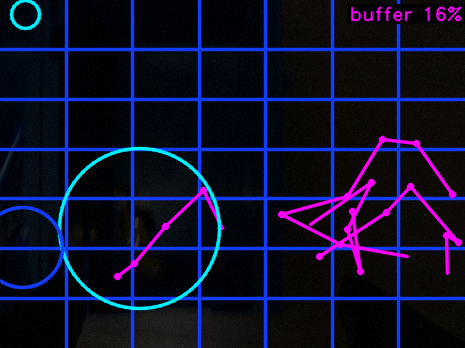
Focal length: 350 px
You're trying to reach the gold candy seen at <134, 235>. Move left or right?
left
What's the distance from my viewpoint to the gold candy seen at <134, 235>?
217 millimeters
